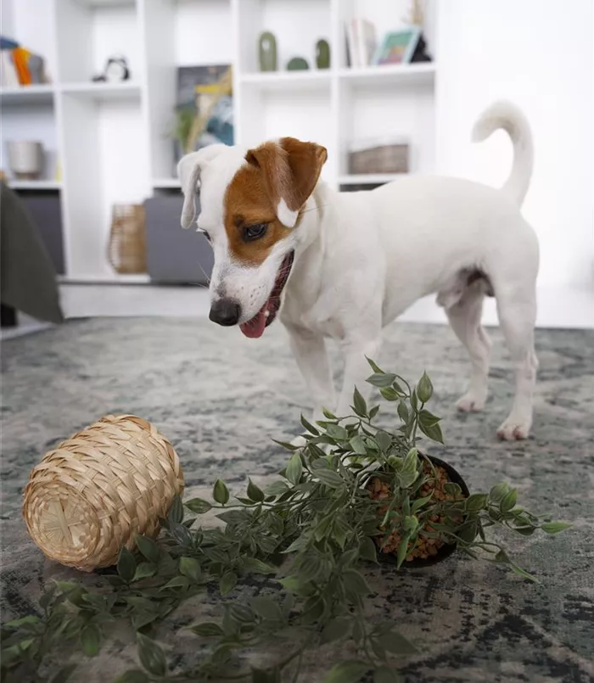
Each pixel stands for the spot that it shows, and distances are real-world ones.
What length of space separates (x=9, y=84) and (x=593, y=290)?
367 cm

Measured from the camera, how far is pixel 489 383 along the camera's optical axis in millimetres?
1881

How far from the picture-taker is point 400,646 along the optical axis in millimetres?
629

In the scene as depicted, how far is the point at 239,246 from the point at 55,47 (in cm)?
362

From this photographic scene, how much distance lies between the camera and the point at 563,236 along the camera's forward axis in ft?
13.2

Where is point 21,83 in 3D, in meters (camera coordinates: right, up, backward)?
(-1.69, 1.59, -4.18)

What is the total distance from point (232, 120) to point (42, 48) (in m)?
1.43

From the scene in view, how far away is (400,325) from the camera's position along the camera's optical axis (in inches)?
108

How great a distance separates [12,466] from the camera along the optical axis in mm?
1296

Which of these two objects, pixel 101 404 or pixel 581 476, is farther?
pixel 101 404

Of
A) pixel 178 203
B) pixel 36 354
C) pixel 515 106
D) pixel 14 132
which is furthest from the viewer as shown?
pixel 14 132

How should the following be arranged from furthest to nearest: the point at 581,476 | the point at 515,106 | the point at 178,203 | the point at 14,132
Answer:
the point at 14,132 → the point at 178,203 → the point at 515,106 → the point at 581,476

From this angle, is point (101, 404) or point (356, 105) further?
point (356, 105)

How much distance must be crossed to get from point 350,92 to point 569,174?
1367 mm

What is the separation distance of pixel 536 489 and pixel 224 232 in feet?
2.21

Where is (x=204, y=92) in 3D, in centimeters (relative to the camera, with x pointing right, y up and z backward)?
(-57, 152, -416)

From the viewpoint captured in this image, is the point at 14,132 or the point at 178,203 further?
the point at 14,132

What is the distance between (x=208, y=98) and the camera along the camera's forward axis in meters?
4.13

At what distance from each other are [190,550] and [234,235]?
0.47 m

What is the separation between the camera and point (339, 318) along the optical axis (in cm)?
124

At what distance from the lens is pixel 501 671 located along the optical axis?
689 millimetres

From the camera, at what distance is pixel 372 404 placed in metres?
1.69

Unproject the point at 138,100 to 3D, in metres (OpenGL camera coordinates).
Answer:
(-1.01, 1.54, -4.34)
